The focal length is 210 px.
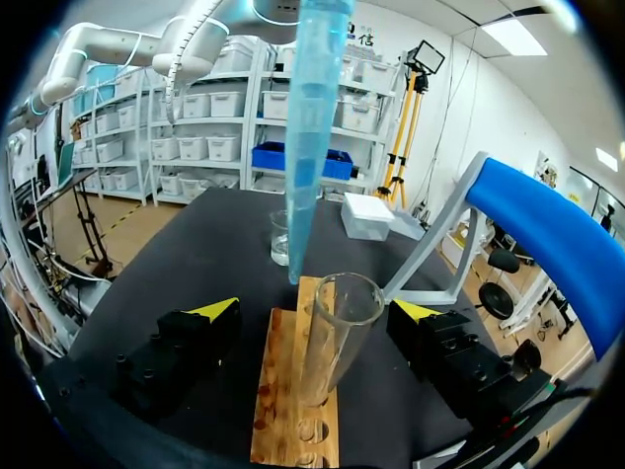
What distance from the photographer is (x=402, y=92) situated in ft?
4.29

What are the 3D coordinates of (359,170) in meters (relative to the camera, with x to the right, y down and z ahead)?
(0.517, -0.701, 2.164)

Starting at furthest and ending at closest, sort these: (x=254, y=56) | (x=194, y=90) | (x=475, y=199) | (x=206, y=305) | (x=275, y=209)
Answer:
(x=194, y=90), (x=254, y=56), (x=275, y=209), (x=206, y=305), (x=475, y=199)

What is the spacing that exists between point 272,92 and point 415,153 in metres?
1.69

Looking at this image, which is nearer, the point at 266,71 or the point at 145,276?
the point at 145,276

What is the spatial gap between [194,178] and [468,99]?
133.56 inches

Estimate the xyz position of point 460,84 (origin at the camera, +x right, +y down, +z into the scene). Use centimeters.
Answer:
(179.8, -181.6, 153.5)

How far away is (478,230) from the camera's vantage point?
24.2 cm

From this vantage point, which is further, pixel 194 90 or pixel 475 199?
pixel 194 90

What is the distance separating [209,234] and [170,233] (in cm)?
10.0

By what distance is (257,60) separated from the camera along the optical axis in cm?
120.4

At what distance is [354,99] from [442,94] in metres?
1.34

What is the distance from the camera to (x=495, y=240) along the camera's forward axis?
2217 millimetres

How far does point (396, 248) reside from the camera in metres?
0.47

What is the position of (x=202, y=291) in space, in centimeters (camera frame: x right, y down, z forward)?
(-17.2, 9.1, 28.7)

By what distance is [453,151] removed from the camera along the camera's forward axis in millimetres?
2016

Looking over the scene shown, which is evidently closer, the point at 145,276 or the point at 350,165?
the point at 145,276

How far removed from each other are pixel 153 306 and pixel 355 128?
1.68 meters

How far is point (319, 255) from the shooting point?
0.41m

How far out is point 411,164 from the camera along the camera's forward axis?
2.14 metres

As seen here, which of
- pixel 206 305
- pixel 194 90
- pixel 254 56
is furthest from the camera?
pixel 194 90

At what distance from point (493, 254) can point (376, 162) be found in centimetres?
150.2

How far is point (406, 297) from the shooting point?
1.051 feet
